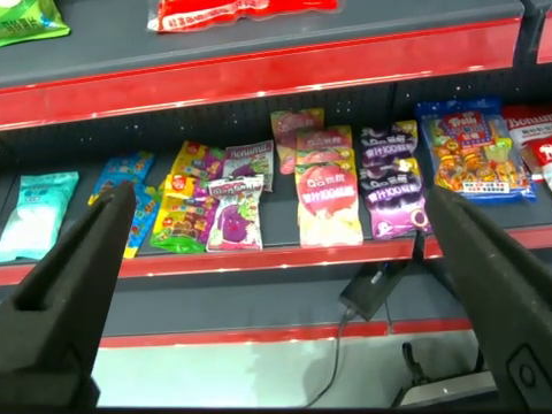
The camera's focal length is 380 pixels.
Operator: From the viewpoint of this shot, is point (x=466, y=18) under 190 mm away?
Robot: Nope
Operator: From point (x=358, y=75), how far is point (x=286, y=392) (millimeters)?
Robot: 902
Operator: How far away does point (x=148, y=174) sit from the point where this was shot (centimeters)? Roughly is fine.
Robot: 79
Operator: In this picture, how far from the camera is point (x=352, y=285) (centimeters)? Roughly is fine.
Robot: 99
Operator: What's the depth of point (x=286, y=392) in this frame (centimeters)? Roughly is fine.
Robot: 100
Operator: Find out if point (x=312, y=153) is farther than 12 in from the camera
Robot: Yep
